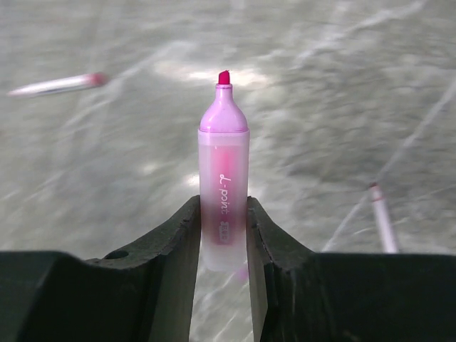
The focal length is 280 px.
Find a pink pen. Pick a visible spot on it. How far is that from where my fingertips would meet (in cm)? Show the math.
Where the fingertips would meet: at (223, 204), depth ≈ 14.9 cm
Pink pen: at (224, 133), depth ≈ 12.3 cm
Ahead = object depth − fingertip depth = 12.3 − 14.9 = -2.6 cm
Right of the fingertips ≈ 0.1 cm
Down from the fingertips ≈ -3.4 cm
Distance = √(ahead² + right² + down²) = √((-2.6)² + 0.1² + (-3.4)²) = 4.3 cm
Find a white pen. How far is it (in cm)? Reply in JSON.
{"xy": [379, 203], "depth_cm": 23.5}
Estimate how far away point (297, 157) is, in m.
0.249
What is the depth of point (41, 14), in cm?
28.4
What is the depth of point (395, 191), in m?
0.235
